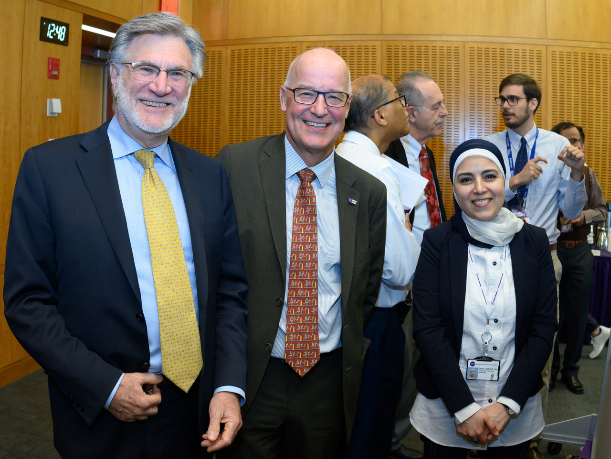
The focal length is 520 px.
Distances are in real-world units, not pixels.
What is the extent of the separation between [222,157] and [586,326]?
4.31 metres

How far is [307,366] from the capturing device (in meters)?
1.84

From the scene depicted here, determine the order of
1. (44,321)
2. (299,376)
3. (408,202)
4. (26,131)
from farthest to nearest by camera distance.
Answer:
(26,131)
(408,202)
(299,376)
(44,321)

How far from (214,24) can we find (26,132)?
349 cm

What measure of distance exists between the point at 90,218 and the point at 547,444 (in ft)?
10.2

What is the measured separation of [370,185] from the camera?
208 cm

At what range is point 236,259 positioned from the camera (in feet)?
5.59

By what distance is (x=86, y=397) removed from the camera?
1.36 metres

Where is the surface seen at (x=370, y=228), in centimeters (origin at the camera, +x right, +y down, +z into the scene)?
(26, 0, 207)

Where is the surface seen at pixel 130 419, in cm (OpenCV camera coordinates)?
(-47, 51, 139)

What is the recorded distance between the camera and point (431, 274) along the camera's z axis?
6.68ft

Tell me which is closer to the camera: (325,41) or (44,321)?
(44,321)

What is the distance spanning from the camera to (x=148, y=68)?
1585 mm

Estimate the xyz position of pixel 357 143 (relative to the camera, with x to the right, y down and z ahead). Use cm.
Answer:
(27, -44, 264)

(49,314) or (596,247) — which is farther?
(596,247)

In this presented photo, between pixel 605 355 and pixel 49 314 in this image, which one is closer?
pixel 49 314

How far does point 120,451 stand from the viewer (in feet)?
4.82

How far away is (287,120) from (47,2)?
11.9ft

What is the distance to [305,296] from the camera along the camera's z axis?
1.85 meters

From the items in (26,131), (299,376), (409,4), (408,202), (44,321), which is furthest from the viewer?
(409,4)

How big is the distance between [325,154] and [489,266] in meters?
0.76

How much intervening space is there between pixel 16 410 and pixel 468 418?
3.23 meters

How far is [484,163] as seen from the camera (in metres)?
2.04
